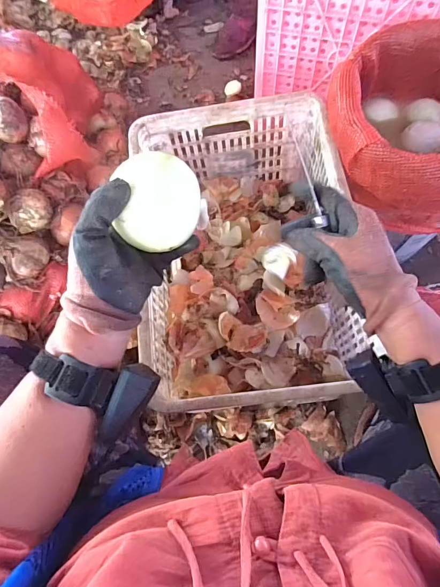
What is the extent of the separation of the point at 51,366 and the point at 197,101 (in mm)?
952

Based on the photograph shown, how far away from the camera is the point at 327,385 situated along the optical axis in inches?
19.54

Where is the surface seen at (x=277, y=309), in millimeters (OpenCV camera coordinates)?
(100, 28, 651)

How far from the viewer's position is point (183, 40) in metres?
1.120

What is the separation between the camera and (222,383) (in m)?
0.635

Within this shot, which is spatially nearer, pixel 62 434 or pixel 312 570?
pixel 312 570

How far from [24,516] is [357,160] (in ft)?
1.930

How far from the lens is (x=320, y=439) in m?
0.757

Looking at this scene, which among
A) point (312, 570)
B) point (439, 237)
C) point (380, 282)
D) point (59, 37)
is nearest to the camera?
point (312, 570)

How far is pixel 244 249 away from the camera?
0.748 meters

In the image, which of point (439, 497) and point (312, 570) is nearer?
point (312, 570)

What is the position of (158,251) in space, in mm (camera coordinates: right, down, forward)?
(-59, -40, 356)

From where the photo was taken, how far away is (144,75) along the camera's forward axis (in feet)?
3.496

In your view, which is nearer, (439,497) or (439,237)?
(439,497)

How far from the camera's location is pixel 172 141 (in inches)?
28.59

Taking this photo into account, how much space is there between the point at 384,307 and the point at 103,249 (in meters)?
0.248

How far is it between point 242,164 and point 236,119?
137mm

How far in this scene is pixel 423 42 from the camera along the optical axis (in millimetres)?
611

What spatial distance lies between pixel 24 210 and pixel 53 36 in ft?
2.404

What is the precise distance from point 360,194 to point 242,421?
0.480m

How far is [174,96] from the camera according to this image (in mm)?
1053

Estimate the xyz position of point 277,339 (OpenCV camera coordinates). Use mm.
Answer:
(103, 82, 668)

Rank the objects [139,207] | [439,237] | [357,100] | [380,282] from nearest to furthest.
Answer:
[380,282], [139,207], [357,100], [439,237]
